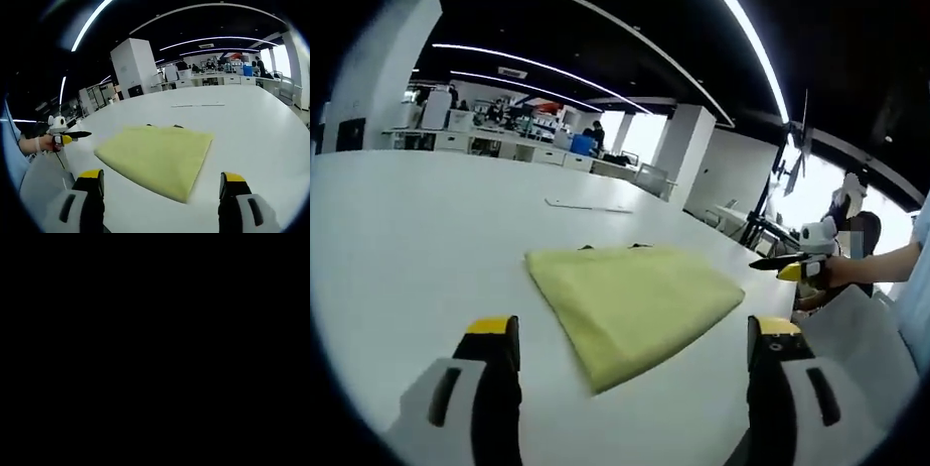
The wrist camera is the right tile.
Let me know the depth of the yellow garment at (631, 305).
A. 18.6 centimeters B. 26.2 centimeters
B.
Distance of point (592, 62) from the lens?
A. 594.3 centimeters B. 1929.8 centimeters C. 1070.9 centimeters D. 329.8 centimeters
D.
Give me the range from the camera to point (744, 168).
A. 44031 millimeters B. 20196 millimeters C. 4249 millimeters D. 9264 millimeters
C.
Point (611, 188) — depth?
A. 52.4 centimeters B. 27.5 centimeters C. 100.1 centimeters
C.
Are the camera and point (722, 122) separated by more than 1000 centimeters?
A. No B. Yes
A.
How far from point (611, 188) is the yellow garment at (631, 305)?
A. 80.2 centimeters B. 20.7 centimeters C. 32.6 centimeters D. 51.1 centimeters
A.
